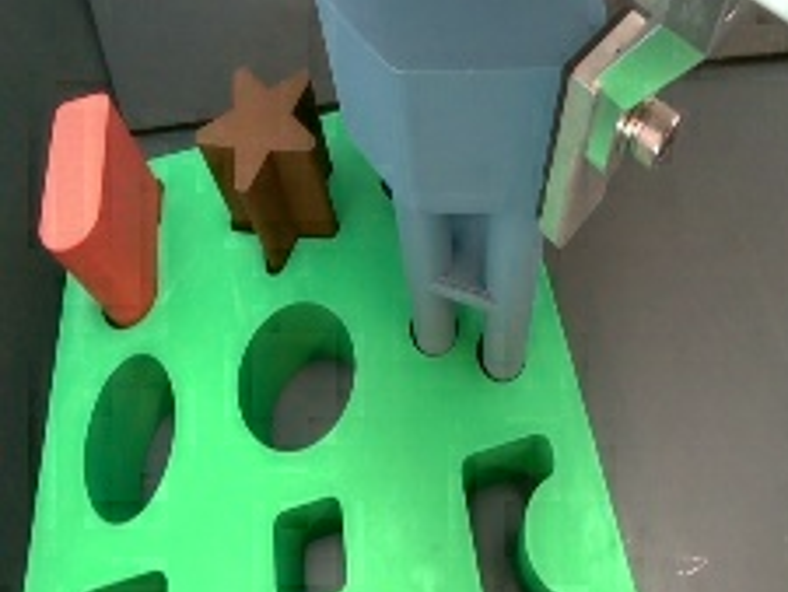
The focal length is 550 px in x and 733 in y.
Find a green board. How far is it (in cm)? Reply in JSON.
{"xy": [222, 541], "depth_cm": 21.6}
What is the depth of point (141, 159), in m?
0.274
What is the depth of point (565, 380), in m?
0.238
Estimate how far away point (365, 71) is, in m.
0.137
